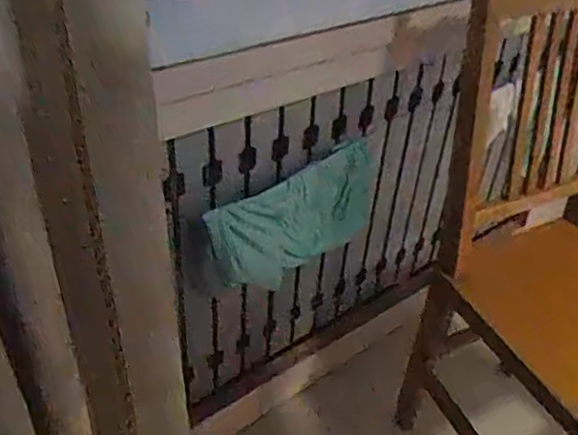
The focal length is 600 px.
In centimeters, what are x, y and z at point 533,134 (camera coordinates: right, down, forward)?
(37.0, -12.5, 90.6)

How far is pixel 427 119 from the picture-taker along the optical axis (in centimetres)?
111.6

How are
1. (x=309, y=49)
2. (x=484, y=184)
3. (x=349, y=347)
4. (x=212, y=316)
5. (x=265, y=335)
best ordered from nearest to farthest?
(x=309, y=49), (x=484, y=184), (x=212, y=316), (x=265, y=335), (x=349, y=347)

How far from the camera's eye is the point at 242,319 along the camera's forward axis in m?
1.07

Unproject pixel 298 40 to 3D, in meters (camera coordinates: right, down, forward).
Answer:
(0.012, -0.226, 0.764)

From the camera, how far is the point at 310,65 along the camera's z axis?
2.657 feet

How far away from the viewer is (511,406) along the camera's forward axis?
4.200ft

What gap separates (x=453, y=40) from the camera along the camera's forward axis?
39.89 inches

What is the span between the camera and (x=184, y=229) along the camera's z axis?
0.88 metres

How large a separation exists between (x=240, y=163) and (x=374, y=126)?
28.3cm

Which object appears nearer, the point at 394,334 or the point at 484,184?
the point at 484,184

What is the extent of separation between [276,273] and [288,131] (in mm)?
244

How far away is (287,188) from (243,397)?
455mm

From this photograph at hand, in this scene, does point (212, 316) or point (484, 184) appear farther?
point (212, 316)

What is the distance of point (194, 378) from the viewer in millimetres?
1046

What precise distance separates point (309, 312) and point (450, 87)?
1.650 ft

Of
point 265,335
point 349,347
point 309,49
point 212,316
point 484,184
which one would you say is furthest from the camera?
point 349,347

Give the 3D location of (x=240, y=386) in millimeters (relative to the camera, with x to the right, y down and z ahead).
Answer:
(-92, 317, 1124)

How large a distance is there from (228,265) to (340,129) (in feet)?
0.93

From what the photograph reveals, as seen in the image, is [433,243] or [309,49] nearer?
[309,49]

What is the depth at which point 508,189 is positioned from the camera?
36.57 inches

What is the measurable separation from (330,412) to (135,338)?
1.779 feet

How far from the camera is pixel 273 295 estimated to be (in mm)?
1095
